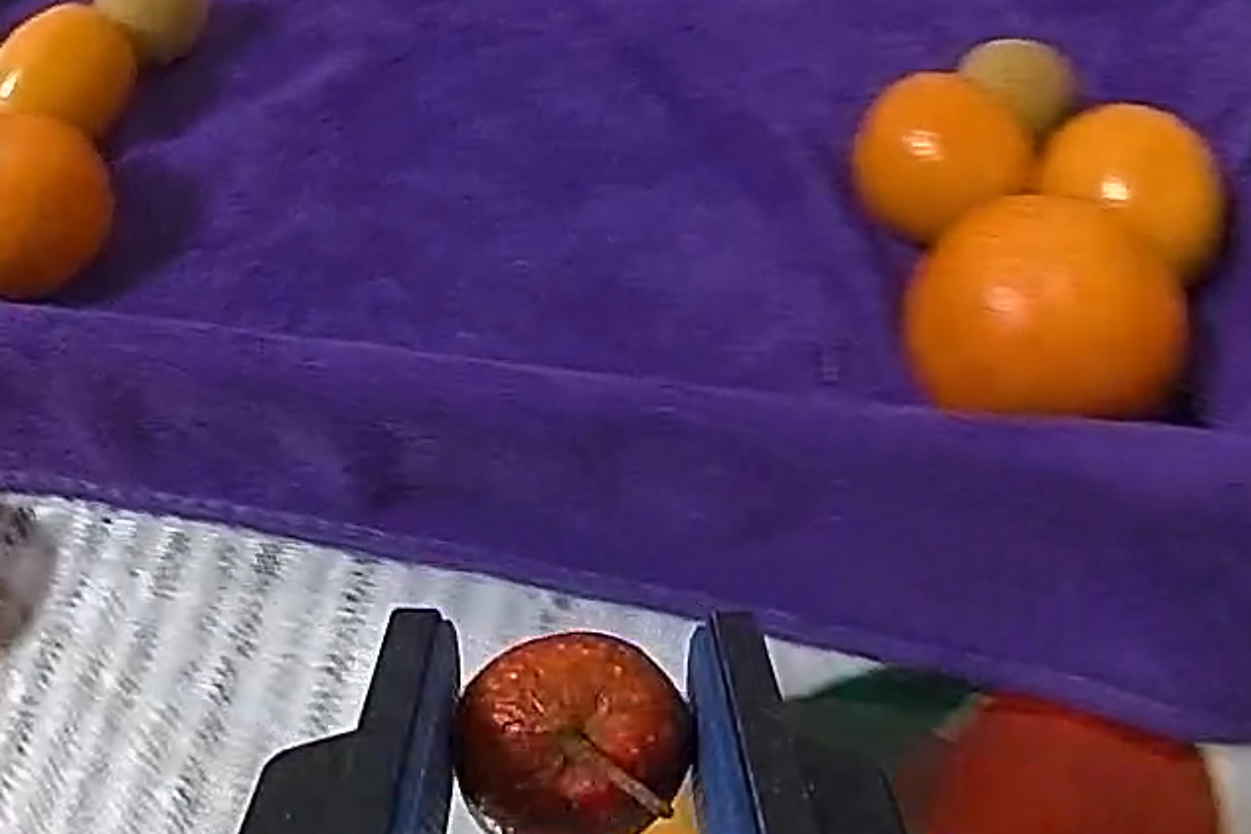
Ignore everything else; how wide is the red fruit located at (574,728)?
Answer:
about 2.2 centimetres
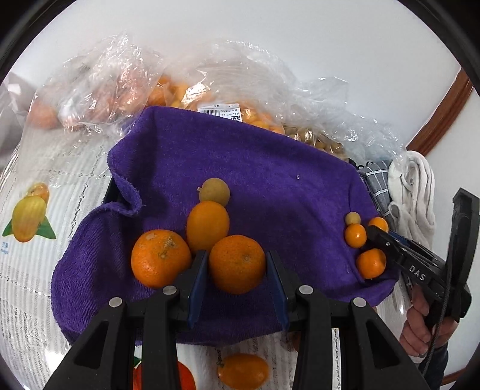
Ignore everything else; how wide is the large orange located at (207,221)?
Answer:
about 3.0 centimetres
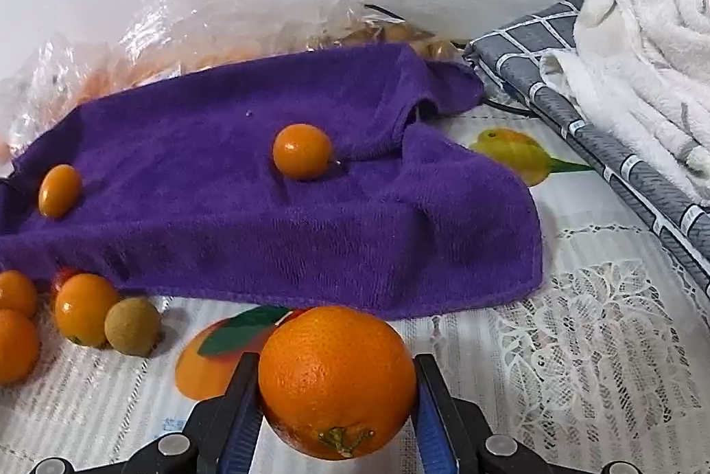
Ignore everything else; how wide is the large fruit located at (337,377)?
Answer:
about 3.9 centimetres
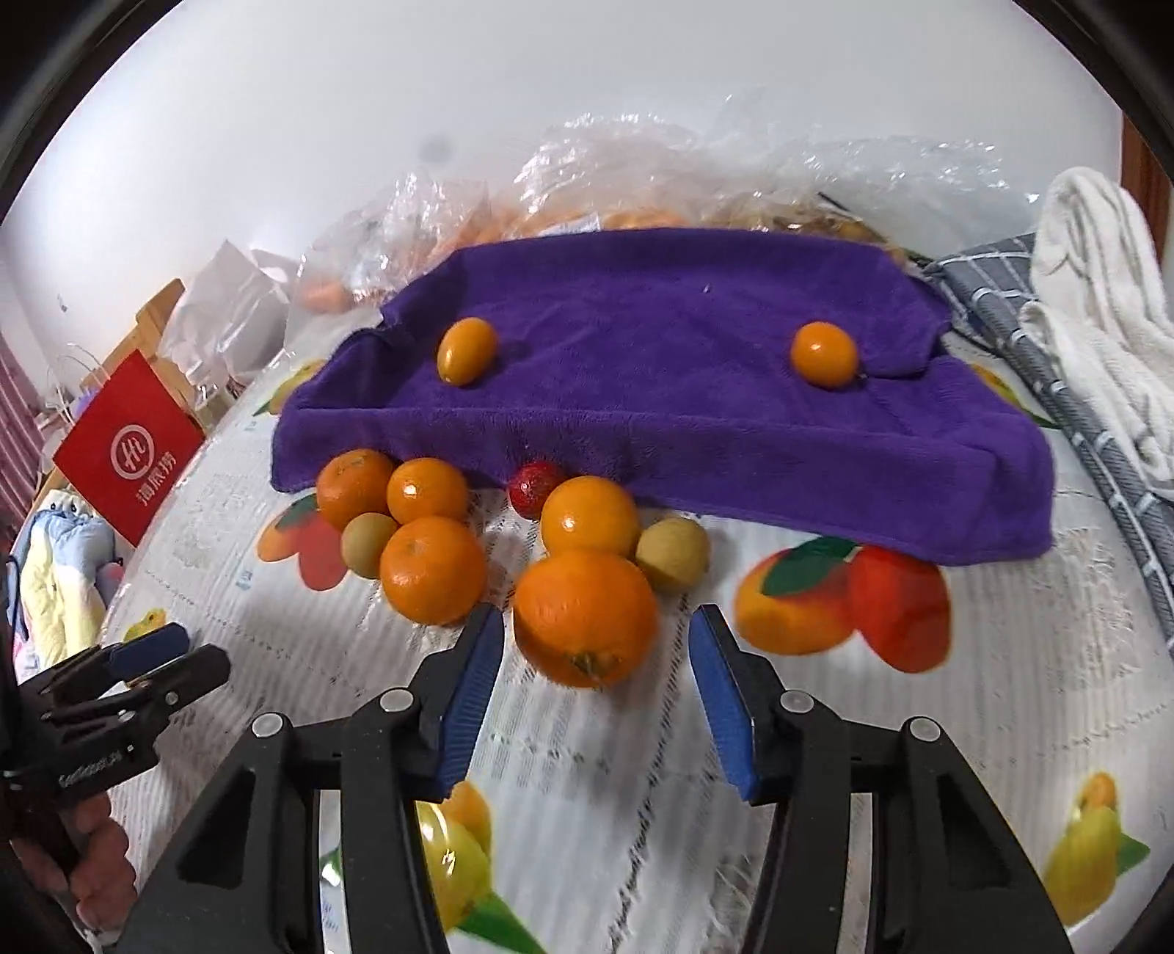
Ignore everything else; how wide is the rounder fruit located at (585,607)?
Answer:
about 3.8 centimetres
